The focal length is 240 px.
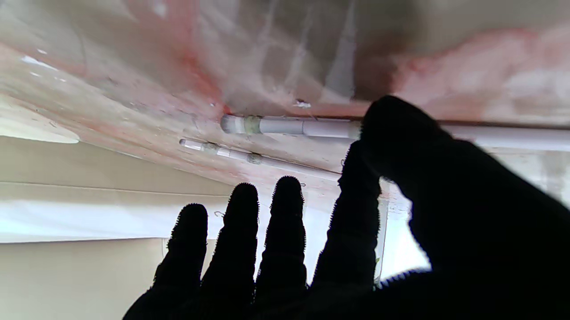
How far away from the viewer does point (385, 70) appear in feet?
0.257

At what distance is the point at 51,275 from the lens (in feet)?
1.124

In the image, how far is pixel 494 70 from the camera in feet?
0.226

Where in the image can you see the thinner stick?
(231, 154)

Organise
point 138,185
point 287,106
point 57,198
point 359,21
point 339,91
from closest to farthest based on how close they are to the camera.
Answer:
point 359,21, point 339,91, point 287,106, point 57,198, point 138,185

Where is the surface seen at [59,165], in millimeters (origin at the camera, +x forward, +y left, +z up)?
(355, 320, -10)

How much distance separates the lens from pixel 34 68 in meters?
0.143

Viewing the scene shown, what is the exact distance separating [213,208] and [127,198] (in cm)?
17.7

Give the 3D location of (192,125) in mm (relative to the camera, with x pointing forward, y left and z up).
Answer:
(187, 65, 26)

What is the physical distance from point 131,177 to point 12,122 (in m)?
0.167

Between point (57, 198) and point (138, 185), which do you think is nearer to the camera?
point (57, 198)

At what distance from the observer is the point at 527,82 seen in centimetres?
7.1

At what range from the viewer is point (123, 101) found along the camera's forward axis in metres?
0.168

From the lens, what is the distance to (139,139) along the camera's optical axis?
28.3cm

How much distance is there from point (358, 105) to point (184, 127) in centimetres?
14.4

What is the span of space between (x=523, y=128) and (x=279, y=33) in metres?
0.100

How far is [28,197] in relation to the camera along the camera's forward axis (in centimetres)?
32.1

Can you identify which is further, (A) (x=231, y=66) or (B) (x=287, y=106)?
(B) (x=287, y=106)
